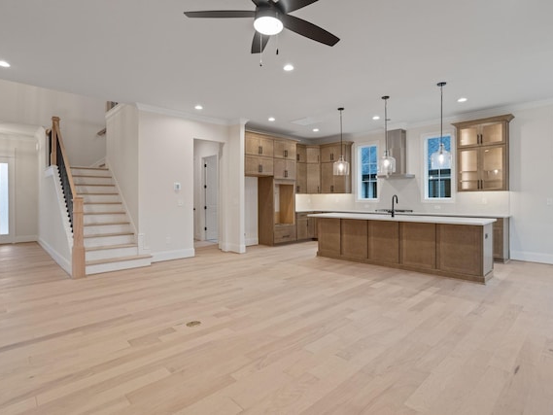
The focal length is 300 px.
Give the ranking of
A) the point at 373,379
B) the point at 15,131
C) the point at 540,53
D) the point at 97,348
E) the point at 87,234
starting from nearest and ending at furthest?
the point at 373,379
the point at 97,348
the point at 540,53
the point at 87,234
the point at 15,131

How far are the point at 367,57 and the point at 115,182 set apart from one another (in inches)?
237

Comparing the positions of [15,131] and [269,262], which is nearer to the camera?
[269,262]

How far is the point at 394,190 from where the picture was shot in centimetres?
783

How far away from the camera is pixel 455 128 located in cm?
672

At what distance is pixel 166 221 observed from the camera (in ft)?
20.3

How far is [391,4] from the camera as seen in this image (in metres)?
2.80

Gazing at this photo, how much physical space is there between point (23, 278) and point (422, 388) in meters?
5.70

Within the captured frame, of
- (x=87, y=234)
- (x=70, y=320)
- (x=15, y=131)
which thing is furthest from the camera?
(x=15, y=131)

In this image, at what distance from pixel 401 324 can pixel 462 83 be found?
400 cm

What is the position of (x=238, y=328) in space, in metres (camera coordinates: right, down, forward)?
(-0.37, 1.18, 2.94)

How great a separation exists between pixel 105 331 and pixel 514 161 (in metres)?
7.42

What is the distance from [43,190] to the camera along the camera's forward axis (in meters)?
7.72

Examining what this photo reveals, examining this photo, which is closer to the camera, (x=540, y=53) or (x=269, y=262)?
(x=540, y=53)

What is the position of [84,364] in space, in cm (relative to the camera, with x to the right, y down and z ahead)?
(-148, 121, 230)

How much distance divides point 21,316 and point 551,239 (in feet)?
27.2

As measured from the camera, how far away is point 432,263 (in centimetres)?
488

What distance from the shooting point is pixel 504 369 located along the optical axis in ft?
7.28

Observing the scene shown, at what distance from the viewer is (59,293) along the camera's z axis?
401cm

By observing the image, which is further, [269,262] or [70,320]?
[269,262]

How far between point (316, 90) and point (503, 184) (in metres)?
4.17

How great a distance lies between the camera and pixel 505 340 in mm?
2661

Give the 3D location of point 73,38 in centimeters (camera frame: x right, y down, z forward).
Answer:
(-228, -190, 336)
